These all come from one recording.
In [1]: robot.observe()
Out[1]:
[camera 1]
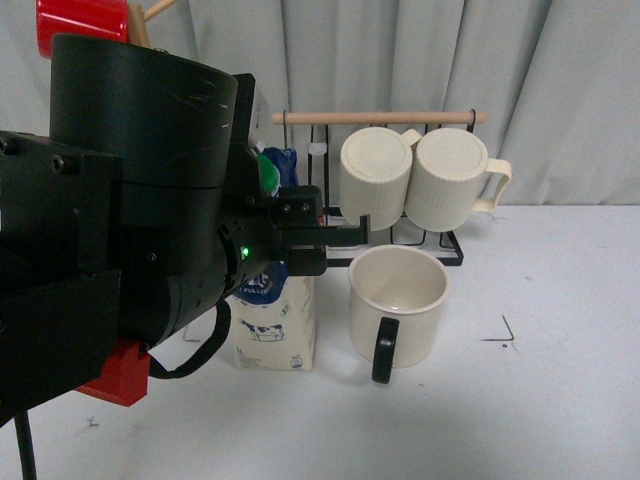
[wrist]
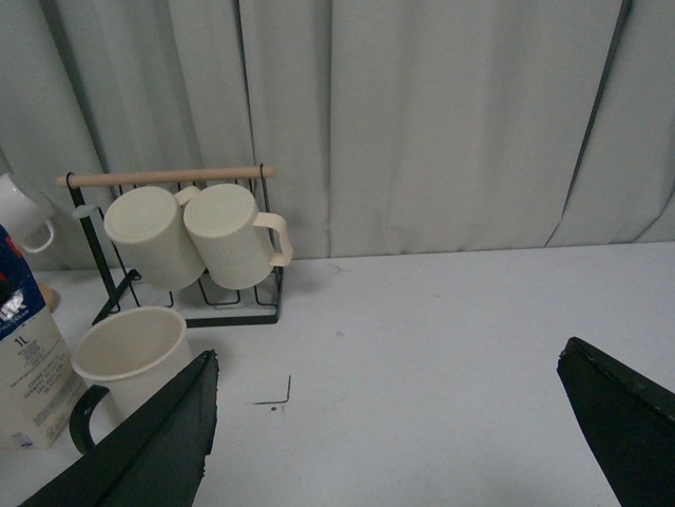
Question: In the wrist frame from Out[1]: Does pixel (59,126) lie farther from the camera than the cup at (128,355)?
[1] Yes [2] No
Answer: [1]

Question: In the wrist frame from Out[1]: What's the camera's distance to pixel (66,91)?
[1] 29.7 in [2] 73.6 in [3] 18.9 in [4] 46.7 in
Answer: [3]

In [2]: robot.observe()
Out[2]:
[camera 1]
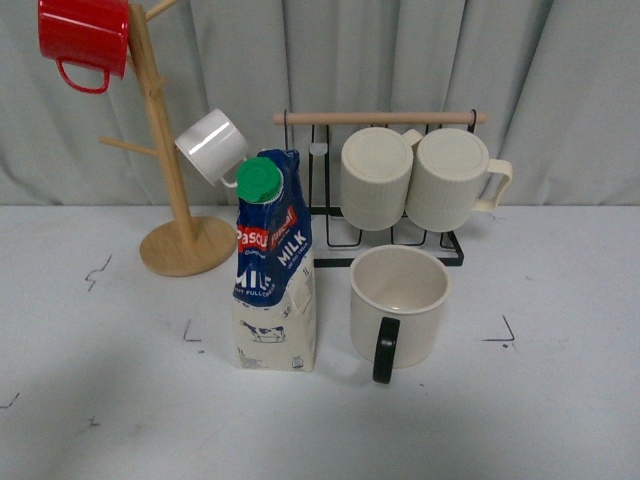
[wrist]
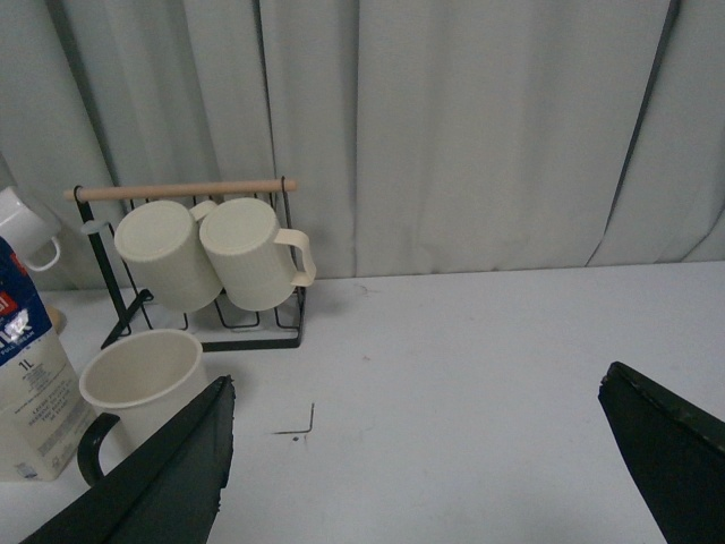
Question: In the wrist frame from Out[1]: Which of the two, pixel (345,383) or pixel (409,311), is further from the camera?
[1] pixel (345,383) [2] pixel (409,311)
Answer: [2]

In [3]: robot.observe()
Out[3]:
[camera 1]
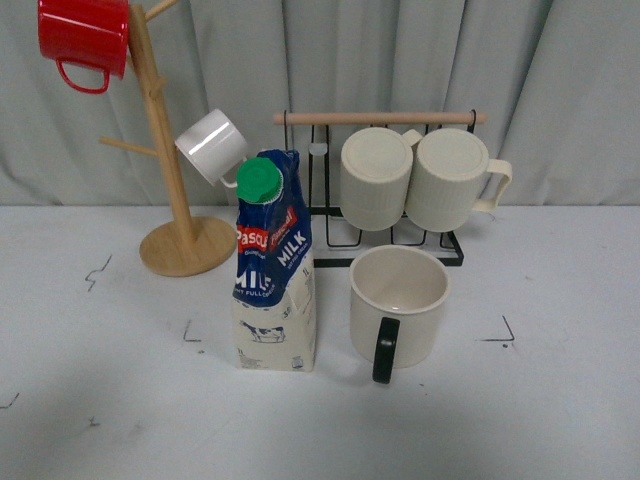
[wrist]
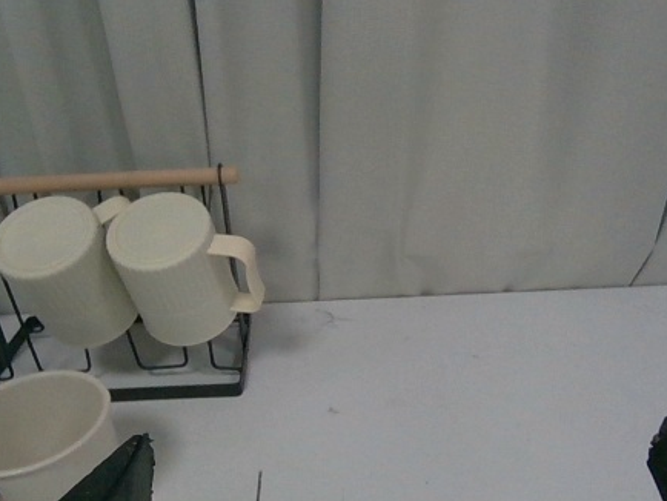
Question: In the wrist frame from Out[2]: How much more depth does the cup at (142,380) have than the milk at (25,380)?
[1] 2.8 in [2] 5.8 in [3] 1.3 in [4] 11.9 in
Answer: [1]

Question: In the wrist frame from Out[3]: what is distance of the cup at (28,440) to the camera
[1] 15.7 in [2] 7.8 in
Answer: [1]

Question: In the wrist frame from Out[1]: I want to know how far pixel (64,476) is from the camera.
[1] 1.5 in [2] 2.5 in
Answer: [2]

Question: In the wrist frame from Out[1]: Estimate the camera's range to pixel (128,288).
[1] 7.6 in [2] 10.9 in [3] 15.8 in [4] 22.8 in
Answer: [4]

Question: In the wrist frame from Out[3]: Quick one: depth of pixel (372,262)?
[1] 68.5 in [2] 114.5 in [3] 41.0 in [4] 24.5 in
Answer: [4]

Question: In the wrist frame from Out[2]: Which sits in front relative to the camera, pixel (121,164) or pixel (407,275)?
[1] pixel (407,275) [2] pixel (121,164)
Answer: [2]

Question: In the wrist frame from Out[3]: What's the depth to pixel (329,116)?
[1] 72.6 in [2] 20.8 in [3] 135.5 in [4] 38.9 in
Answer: [2]

